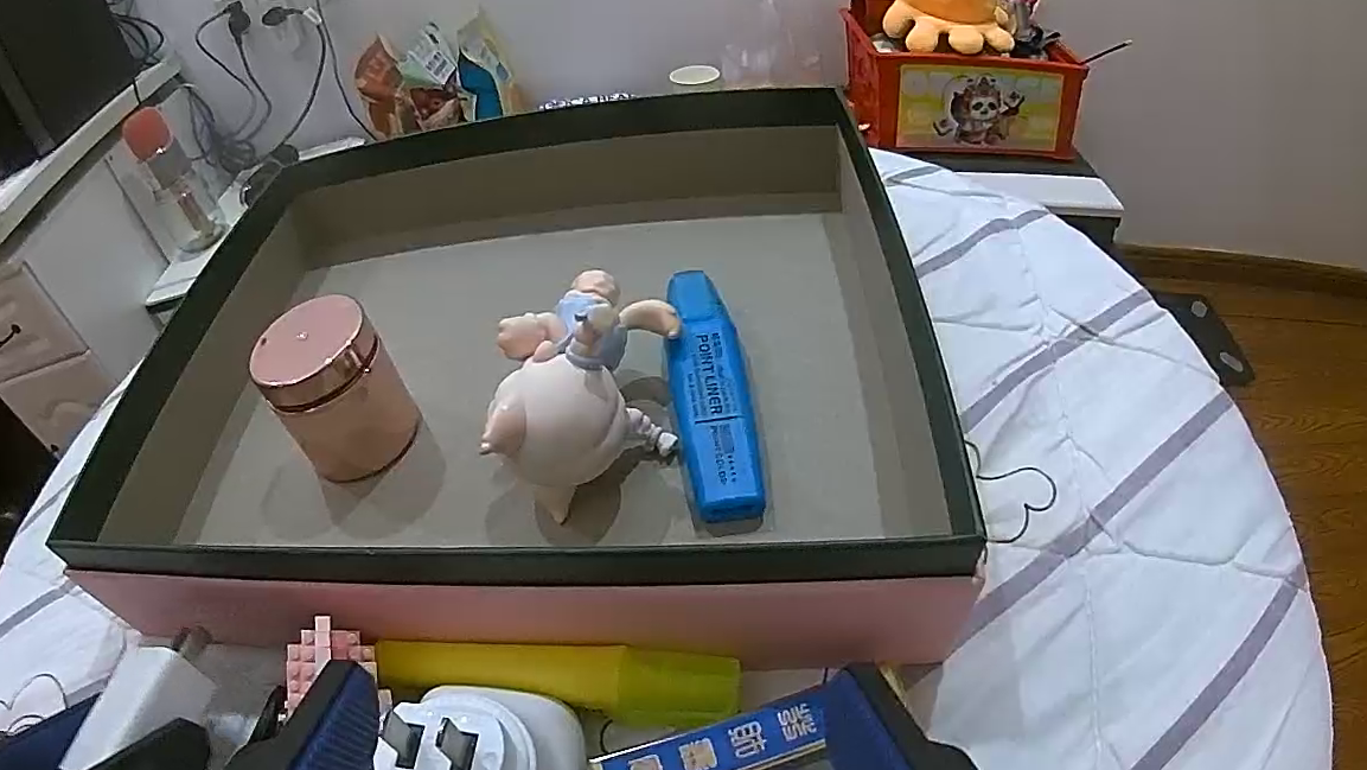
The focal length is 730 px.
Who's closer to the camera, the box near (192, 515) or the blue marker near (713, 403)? The blue marker is the nearer one.
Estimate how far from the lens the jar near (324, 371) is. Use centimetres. Depth: 22.3 cm.
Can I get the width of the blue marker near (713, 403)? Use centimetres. 2.5 cm or so.
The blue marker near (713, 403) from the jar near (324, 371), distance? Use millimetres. Best guess: 126 mm.
